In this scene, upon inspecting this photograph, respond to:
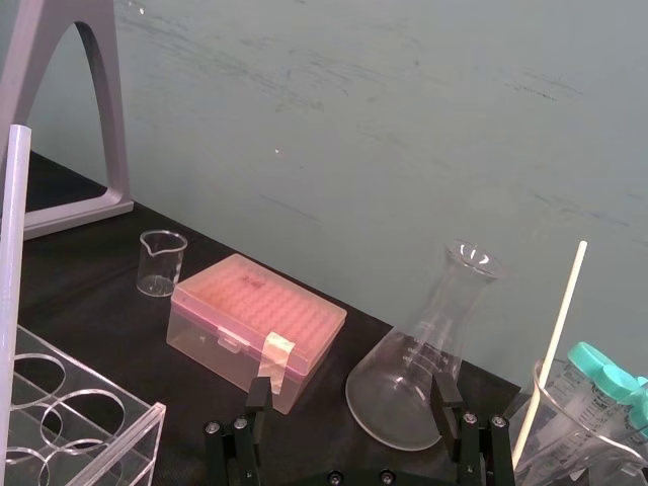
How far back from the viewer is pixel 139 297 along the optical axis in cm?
35.1

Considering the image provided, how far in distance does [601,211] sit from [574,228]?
41 millimetres

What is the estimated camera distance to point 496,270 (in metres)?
0.264

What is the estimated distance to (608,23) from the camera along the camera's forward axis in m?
0.494

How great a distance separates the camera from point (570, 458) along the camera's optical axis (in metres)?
0.253

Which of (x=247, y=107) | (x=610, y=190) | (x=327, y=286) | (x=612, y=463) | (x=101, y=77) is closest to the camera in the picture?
(x=612, y=463)

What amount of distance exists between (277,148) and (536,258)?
17.98 inches

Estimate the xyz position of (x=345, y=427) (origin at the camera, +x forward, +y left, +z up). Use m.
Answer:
(0.302, -0.013, -0.136)

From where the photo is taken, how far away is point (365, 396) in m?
0.302

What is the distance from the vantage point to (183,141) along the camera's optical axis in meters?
0.755

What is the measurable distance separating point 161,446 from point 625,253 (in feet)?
2.055

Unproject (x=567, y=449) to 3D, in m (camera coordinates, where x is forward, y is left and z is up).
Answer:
(0.253, -0.153, -0.128)

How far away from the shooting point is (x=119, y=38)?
0.732m

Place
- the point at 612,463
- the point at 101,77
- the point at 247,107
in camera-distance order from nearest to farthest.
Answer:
the point at 612,463, the point at 101,77, the point at 247,107

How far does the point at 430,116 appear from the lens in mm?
596

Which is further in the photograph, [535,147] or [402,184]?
[402,184]

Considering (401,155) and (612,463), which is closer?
(612,463)

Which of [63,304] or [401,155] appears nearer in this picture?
[63,304]

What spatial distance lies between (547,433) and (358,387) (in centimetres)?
13.1

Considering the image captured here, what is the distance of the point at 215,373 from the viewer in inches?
12.10

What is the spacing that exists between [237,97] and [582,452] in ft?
2.201

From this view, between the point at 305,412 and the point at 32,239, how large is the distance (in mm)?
300

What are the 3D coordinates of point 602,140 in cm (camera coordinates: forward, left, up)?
(53.2, -37.0, 14.7)
